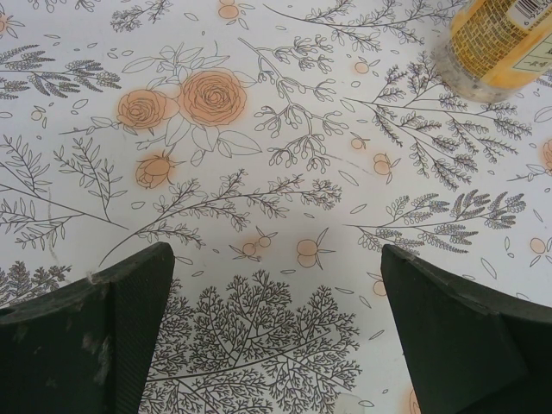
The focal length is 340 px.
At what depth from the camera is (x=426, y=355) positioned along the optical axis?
103 millimetres

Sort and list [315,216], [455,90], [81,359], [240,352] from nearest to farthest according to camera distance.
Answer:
1. [81,359]
2. [240,352]
3. [315,216]
4. [455,90]

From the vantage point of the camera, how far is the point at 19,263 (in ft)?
0.539

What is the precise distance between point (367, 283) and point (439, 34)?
0.181 metres

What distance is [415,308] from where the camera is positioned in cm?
11.0

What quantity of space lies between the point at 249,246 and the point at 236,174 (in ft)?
0.134

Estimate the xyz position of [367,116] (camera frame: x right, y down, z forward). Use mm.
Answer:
(58, -56, 206)

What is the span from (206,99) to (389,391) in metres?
0.185

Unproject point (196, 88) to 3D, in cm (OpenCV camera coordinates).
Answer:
(-4.6, -7.1, 20.1)

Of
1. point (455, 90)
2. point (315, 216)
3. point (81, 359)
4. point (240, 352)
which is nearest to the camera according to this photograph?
point (81, 359)

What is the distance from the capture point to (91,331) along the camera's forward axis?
0.270 feet

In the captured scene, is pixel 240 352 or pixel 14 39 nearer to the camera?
pixel 240 352

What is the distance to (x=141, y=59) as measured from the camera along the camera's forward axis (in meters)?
0.203

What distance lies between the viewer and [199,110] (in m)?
0.197

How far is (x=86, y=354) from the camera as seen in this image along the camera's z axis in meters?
0.080

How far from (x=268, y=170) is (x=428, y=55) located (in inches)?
5.45

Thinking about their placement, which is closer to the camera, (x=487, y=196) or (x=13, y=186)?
(x=13, y=186)

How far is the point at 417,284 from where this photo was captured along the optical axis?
0.357 feet

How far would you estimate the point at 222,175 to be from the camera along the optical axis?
18.7 centimetres

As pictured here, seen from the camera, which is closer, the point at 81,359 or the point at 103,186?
the point at 81,359

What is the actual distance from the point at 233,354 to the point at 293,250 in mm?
59

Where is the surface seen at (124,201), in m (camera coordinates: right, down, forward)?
(-0.078, -0.003, 0.178)

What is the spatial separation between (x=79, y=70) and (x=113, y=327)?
0.170m
